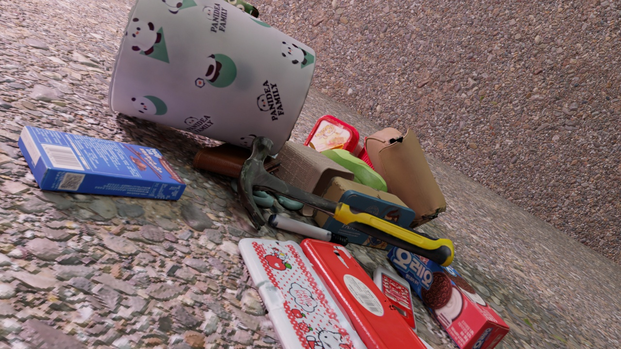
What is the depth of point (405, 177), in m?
0.815
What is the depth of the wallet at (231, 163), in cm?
68.6
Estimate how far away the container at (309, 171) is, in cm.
75.4
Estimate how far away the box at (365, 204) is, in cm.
72.6
